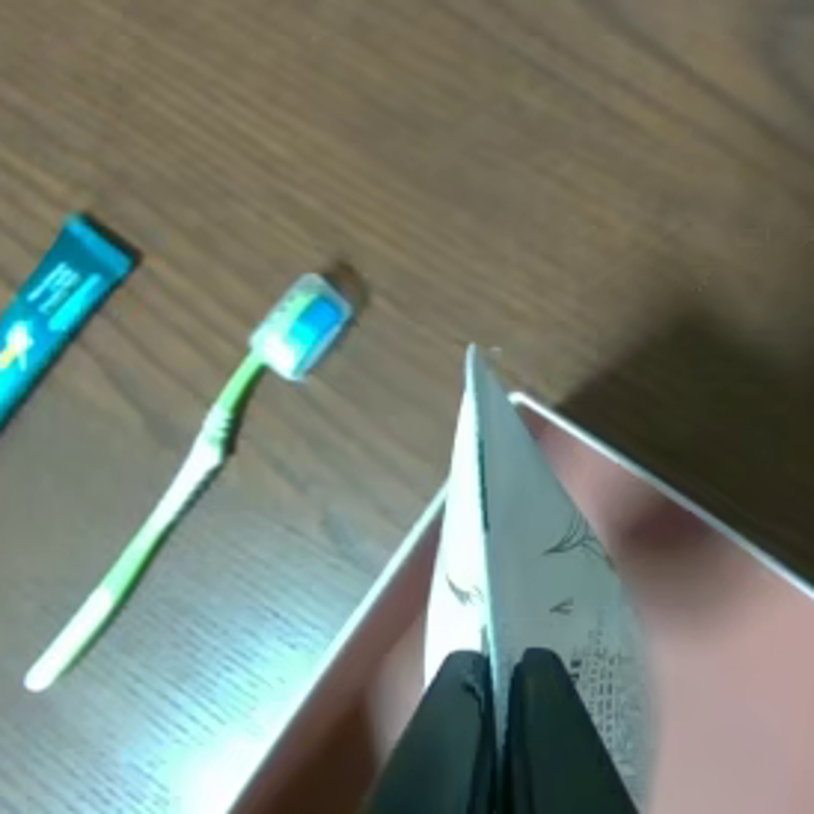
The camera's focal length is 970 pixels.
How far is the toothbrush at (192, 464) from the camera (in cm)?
37.9
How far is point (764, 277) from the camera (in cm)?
33.7
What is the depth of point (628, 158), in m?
0.349
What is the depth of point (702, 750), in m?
0.326
